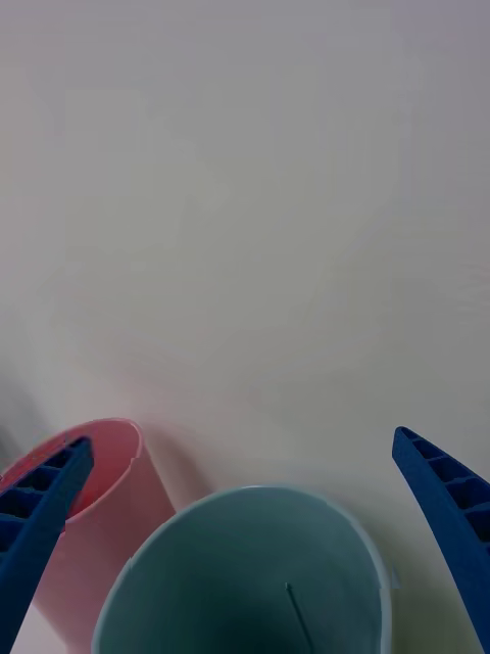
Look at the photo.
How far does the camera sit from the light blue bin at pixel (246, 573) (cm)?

That's 31.5 centimetres.

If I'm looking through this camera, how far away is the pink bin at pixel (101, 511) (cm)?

33.6 centimetres or so.

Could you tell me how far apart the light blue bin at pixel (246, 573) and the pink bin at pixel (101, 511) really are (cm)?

13.0 centimetres

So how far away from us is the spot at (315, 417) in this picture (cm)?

Somewhere near 26.6 centimetres.

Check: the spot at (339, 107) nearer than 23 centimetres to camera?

Yes.

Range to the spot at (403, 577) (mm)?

Roughly 285 millimetres.

